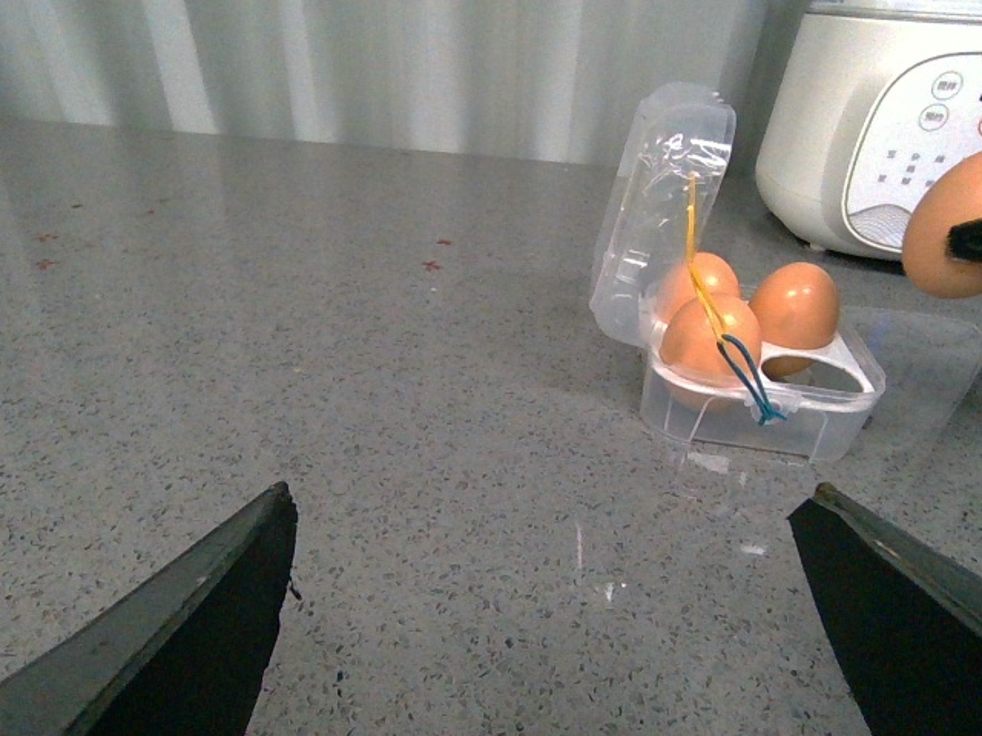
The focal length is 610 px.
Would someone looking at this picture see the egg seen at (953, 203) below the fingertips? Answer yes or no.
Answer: no
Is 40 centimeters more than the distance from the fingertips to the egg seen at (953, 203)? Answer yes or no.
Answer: yes
